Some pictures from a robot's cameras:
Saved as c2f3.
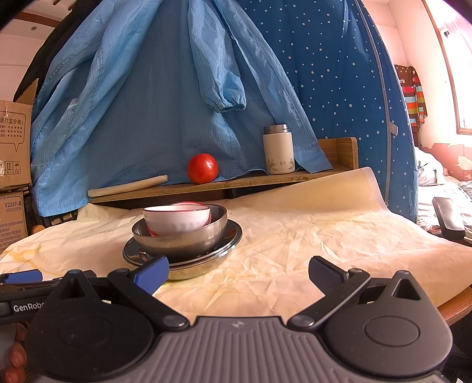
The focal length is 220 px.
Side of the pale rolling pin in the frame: left.
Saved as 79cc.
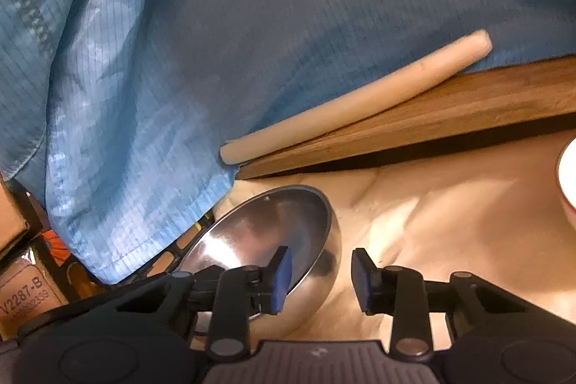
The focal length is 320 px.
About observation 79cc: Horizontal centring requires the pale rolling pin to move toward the left.
